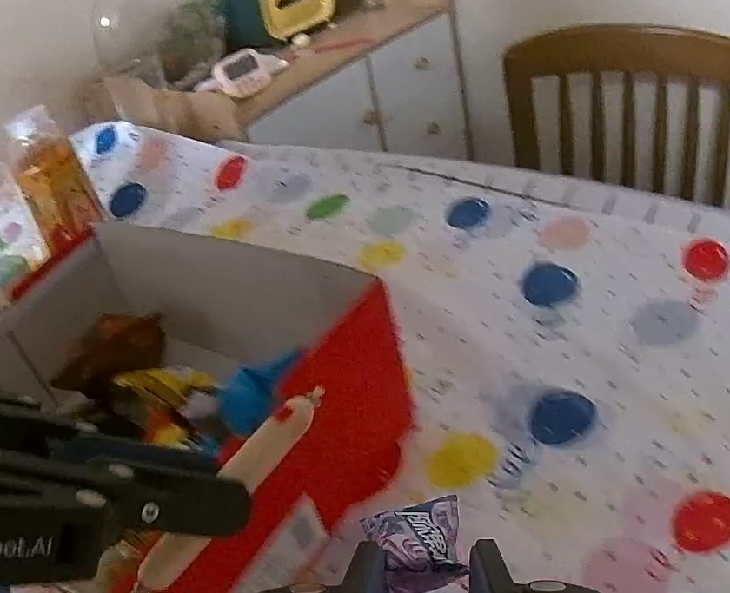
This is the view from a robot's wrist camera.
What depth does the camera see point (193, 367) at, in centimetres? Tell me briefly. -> The camera sees point (193, 367) at a depth of 46.5 cm.
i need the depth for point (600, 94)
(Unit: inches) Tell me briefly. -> In camera coordinates, point (600, 94) has a depth of 37.3 in.
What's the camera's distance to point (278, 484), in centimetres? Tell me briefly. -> From where the picture was taken, point (278, 484) is about 28.3 cm away.
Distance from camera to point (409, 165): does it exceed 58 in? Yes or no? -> No
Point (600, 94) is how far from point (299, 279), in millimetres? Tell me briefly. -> The 3D distance between point (299, 279) and point (600, 94) comes to 773 mm.
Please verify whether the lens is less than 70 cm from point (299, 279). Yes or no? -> Yes
